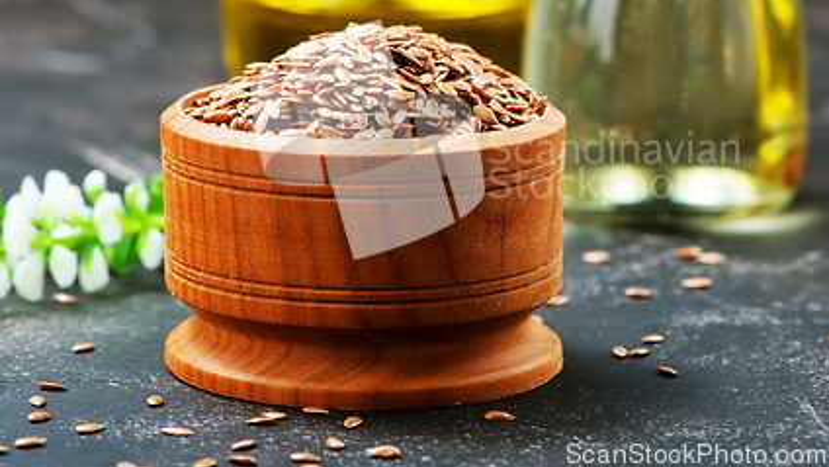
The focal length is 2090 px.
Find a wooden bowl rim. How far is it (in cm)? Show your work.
Location: (358, 149)
Edges: (163, 122), (562, 145)
Size in the image = sqrt((562 - 163)^2 + (145 - 122)^2) = 400 px
True size: about 6.5 cm
Depth = focal length * true size / size in the image = 2090 * 6.5 / 400 = 34.0 cm
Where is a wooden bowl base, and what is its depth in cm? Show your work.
Location: (362, 362)
Edges: (167, 362), (562, 362)
Size in the image = 562 - 167 = 395 px
True size: about 6.6 cm
Depth = focal length * true size / size in the image = 2090 * 6.6 / 395 = 34.9 cm
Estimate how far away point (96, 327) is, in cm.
38.4
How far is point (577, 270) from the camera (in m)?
0.423
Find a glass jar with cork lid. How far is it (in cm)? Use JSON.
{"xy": [671, 32], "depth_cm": 44.0}
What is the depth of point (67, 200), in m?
0.390
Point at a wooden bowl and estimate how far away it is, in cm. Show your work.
Location: (378, 297)
Edges: (167, 258), (558, 270)
Size in the image = sqrt((558 - 167)^2 + (270 - 258)^2) = 391 px
True size: about 6.4 cm
Depth = focal length * true size / size in the image = 2090 * 6.4 / 391 = 34.2 cm
